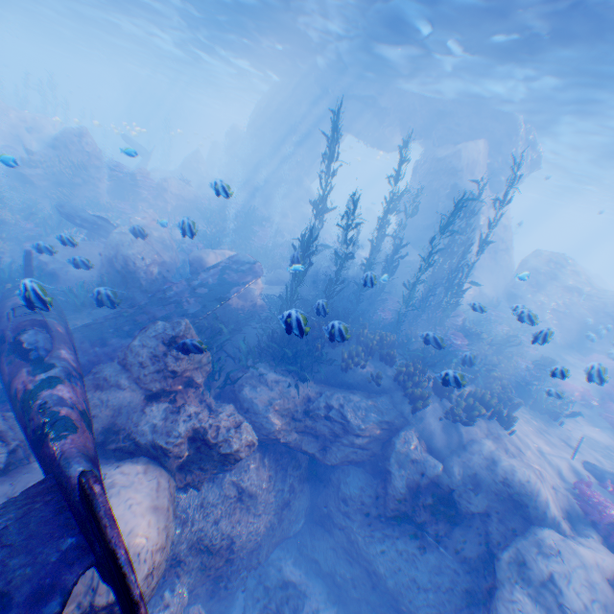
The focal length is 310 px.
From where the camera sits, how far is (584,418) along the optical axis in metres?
12.9

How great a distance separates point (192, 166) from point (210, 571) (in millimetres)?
32584

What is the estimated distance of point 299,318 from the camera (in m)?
5.76

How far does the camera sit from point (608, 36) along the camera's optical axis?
34.2ft

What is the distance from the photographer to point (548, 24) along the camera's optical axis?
10688mm

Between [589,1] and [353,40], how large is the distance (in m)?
10.4

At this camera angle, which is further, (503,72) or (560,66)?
(503,72)

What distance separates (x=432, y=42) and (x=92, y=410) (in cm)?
1908

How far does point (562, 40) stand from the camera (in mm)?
11305

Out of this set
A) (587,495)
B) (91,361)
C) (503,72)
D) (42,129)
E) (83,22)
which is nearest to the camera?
(91,361)

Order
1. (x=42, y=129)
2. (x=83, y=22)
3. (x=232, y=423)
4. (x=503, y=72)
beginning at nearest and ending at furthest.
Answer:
(x=232, y=423), (x=503, y=72), (x=42, y=129), (x=83, y=22)

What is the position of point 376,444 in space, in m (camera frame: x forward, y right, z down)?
(9.19, 2.08, 4.12)

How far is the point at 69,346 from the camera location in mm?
6402

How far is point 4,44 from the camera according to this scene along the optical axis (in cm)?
6462

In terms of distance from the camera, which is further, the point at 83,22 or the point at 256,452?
the point at 83,22

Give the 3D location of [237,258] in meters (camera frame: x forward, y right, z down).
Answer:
(11.32, -2.56, -1.79)

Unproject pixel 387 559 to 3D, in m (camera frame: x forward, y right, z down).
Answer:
(8.71, 2.27, 7.17)

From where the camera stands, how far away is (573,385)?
46.0 feet

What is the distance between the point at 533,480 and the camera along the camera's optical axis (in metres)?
7.77

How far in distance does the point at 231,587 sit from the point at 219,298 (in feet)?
26.6

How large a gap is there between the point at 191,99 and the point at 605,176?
68137mm

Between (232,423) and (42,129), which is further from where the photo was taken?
(42,129)

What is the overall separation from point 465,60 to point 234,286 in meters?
15.8
